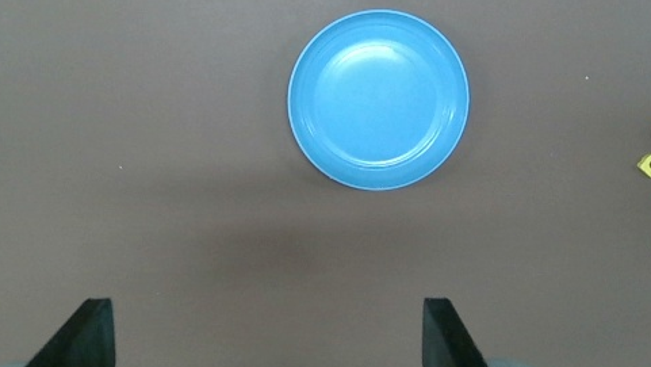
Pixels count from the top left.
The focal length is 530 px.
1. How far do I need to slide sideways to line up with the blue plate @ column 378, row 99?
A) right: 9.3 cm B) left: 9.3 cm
A
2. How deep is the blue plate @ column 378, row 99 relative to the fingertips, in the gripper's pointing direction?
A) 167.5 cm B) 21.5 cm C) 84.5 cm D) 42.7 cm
D
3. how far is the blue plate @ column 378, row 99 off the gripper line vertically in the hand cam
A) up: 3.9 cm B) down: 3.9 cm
A
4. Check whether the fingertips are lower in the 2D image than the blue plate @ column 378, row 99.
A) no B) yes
B
